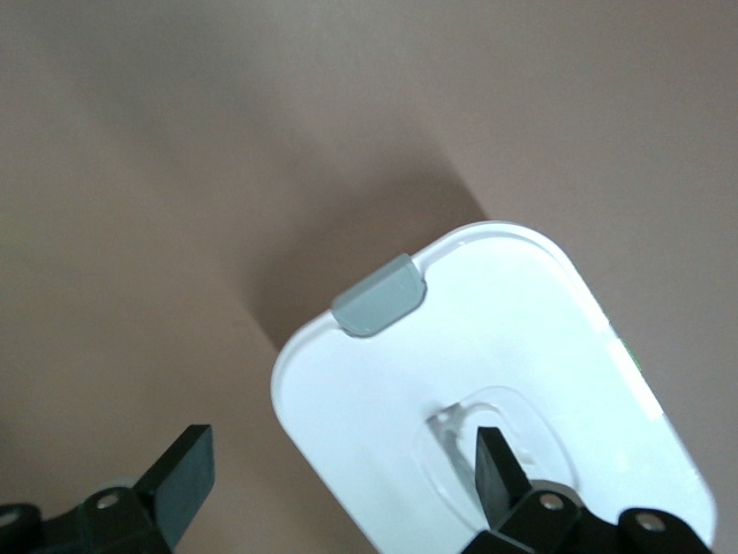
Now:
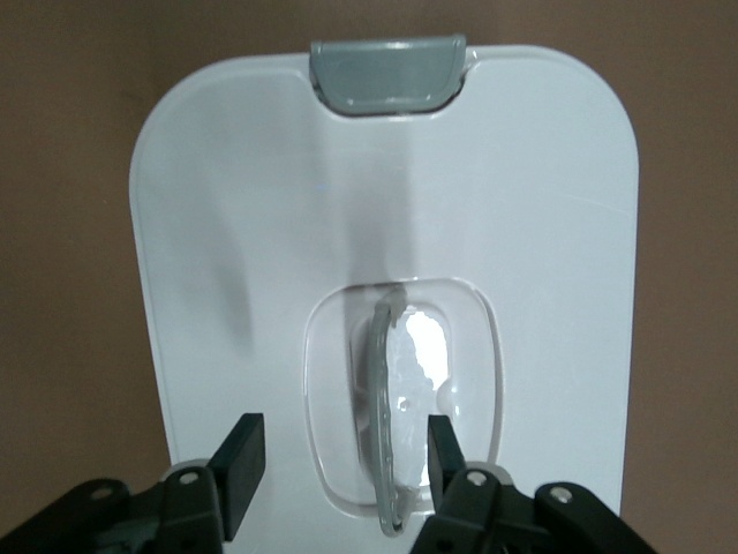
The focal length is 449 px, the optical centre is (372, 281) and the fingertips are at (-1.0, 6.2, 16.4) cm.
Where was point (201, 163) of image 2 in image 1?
[309, 401]
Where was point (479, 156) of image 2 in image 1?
[460, 314]
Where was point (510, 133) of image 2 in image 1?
[471, 292]
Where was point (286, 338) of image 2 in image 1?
[406, 464]
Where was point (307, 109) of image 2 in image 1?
[347, 345]
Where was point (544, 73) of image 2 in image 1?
[472, 248]
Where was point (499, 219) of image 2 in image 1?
[494, 341]
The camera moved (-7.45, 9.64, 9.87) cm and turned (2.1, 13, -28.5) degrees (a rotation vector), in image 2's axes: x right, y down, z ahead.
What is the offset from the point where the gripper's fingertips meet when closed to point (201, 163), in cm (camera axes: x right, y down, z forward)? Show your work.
Same point in image 1: (309, 401)
Lens distortion: small
Without the rotation = (309, 401) rotated by (-2.1, -13, 28.5) degrees = (143, 353)
Parallax in y = 353 − 163 = 190 px
Pixels from centre = 353 − 281 = 72 px
Depth = (focal length × move down − pixels from centre × move ahead) ÷ parallax = (449 × 9.64 − 72 × 9.87) ÷ 190 = (4328.36 − 710.64) ÷ 190 = 3617.72 ÷ 190 = 19.0 cm
Right of the camera = (x − centre x) × depth ÷ focal length = (201 − 372) × 19.0 ÷ 449 = -7.2 cm
Down from the camera = (y − centre y) × depth ÷ focal length = (163 − 281) × 19.0 ÷ 449 = -5.0 cm
From the fingertips = (right, down, depth) − fingertips = (-7.2, -5.0, 19.0) − (-1.0, 6.2, 16.4) = (-6.2, -11.2, 2.6) cm
Would closing now pinch that exact spot? no
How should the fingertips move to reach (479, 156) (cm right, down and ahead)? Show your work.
Same point in image 1: (460, 314)
Lens distortion: small
Without the rotation = (460, 314) rotated by (-2.1, -13, 28.5) degrees = (331, 342)
Parallax in y = 342 − 156 = 186 px
Pixels from centre = 342 − 281 = 61 px
Depth = (focal length × move down − pixels from centre × move ahead) ÷ parallax = (449 × 9.64 − 61 × 9.87) ÷ 186 = (4328.36 − 602.07) ÷ 186 = 3726.29 ÷ 186 = 20.0 cm
Right of the camera = (x − centre x) × depth ÷ focal length = (479 − 372) × 20.0 ÷ 449 = 4.8 cm
Down from the camera = (y − centre y) × depth ÷ focal length = (156 − 281) × 20.0 ÷ 449 = -5.6 cm
From the fingertips = (right, down, depth) − fingertips = (4.8, -5.6, 20.0) − (-1.0, 6.2, 16.4) = (5.8, -11.8, 3.6) cm
Would closing now pinch that exact spot? no
